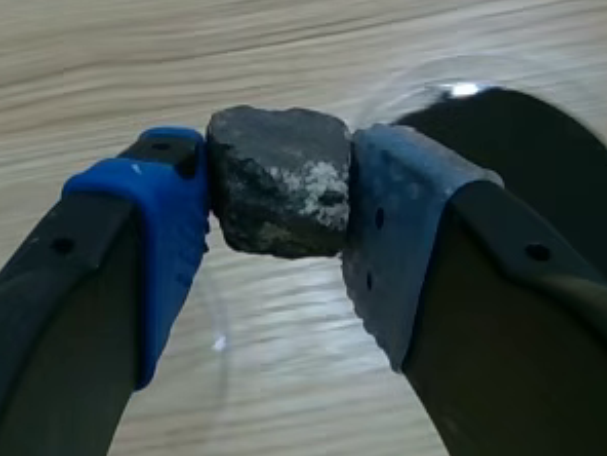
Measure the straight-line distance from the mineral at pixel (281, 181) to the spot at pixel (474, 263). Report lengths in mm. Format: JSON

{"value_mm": 35}

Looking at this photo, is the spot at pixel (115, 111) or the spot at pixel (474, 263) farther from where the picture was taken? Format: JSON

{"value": "spot at pixel (115, 111)"}

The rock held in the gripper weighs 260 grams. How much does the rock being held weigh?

260 grams

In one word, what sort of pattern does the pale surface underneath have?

Woodgrain

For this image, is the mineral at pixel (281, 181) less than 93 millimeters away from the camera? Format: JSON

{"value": false}

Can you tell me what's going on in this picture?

A gripper with two dark jaws, one tipped in blue and the other in grey, is holding a rough dark rock above a light wood-grain surface.

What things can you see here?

A dark rock, two gripper jaws with blue and grey tips, a round black object with a clear rim, and a pale wood-grain surface.

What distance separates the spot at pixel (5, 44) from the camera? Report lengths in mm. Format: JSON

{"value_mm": 232}

